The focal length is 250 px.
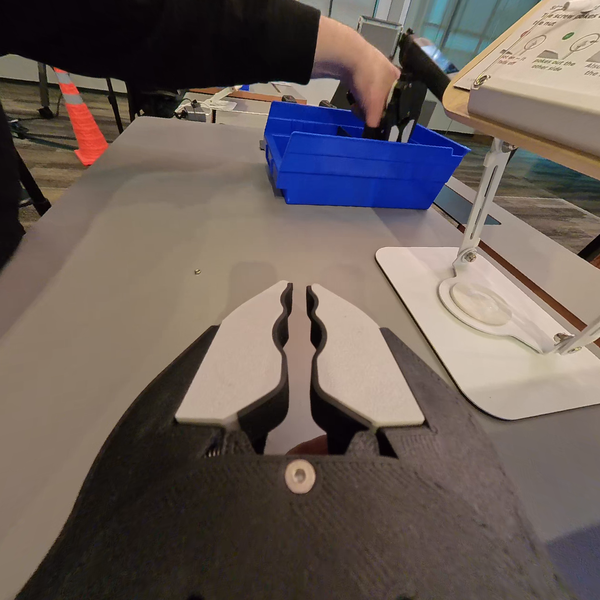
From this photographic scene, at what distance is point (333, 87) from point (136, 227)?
5236 millimetres

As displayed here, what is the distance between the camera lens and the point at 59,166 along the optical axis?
6.872 feet

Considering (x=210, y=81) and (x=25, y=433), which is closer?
(x=25, y=433)

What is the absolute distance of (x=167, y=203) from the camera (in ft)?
1.17

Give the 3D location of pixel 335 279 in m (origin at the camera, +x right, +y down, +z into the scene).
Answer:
(0.041, -0.023, 0.287)

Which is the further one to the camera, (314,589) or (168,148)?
(168,148)

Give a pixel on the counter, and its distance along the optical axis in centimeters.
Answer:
(136, 227), 30.5 centimeters

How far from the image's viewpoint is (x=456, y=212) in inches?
18.54

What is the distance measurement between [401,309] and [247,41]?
372 millimetres

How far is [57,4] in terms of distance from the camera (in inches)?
9.77

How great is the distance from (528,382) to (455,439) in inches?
8.92

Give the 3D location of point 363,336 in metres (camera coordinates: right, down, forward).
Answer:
(0.023, 0.013, 0.092)

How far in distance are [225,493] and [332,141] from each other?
0.39 m

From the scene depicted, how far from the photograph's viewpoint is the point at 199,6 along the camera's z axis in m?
0.28

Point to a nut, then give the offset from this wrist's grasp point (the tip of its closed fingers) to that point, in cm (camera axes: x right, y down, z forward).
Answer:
[197,271], offset (-10.8, -2.2, 11.9)

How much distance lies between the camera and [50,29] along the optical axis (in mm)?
262

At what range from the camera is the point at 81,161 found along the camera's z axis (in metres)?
2.17

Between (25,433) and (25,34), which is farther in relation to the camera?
(25,34)

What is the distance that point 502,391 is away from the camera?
20.7cm
